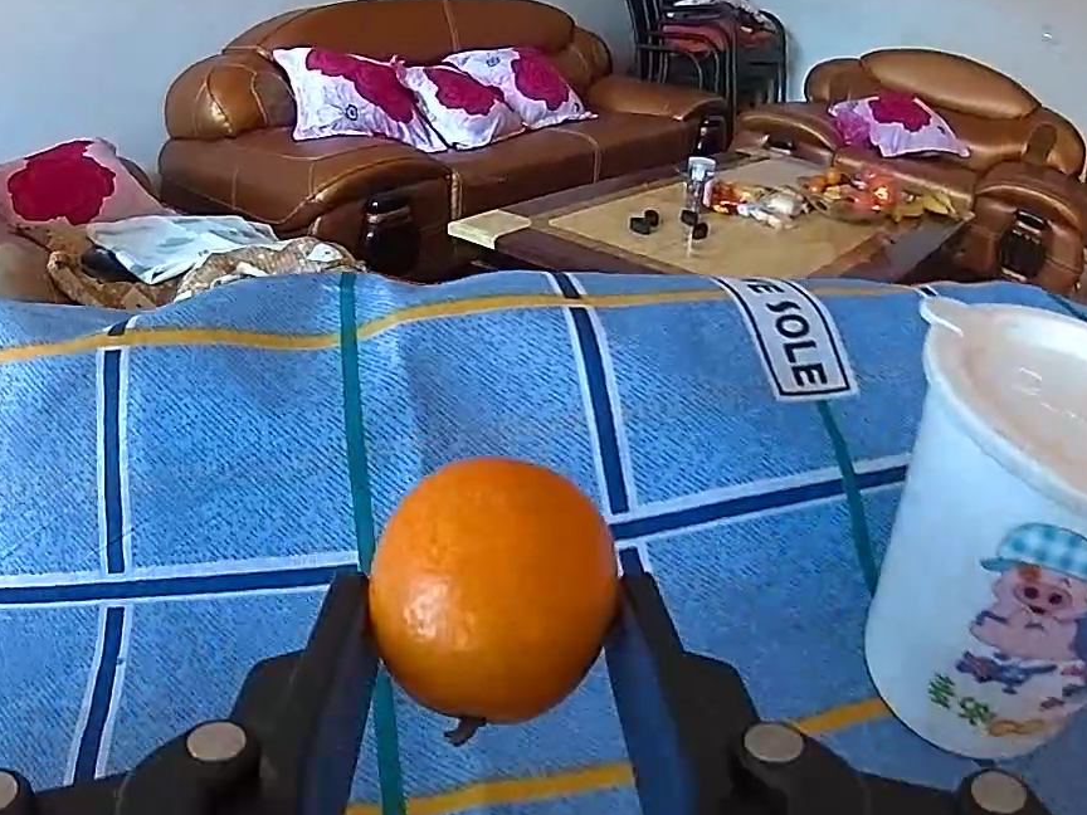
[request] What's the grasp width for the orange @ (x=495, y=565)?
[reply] My estimate is 0.038 m.
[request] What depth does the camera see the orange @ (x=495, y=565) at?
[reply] That's 0.102 m.
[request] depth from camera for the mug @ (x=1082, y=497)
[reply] Maybe 0.116 m.
